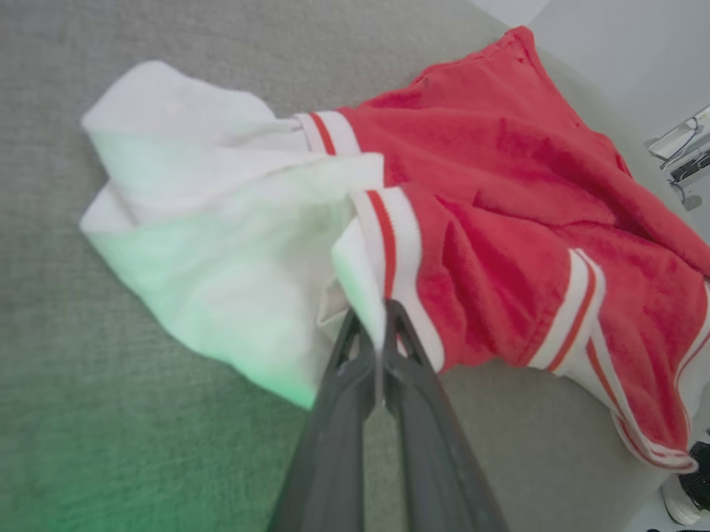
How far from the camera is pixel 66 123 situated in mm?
120

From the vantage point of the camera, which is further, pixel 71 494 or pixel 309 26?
pixel 309 26

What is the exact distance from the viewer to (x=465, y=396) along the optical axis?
15.7cm

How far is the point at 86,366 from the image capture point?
0.097m

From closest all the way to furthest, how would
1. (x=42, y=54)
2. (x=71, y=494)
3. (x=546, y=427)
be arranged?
(x=71, y=494) → (x=42, y=54) → (x=546, y=427)

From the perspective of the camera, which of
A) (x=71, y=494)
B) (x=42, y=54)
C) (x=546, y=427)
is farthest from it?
(x=546, y=427)

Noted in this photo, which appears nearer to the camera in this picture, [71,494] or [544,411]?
[71,494]

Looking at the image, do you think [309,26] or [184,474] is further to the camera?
[309,26]

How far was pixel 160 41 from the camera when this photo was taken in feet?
0.501

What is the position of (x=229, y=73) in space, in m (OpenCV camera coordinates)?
(-0.056, -0.087, 0.161)

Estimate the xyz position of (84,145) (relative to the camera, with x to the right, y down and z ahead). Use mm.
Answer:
(-88, -39, 119)

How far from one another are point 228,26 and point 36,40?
0.263 ft

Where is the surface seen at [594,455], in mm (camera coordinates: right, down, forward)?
(127, 101, 182)

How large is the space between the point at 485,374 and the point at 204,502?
4.86 inches

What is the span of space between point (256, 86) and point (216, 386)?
0.130 metres

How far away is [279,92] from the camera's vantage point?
0.168 m

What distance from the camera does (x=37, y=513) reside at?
0.273 ft

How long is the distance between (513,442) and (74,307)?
0.569 feet

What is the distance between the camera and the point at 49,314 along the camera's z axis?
0.321 feet

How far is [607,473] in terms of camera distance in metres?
0.182

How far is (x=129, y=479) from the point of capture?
0.094 metres

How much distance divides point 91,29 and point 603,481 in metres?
0.316
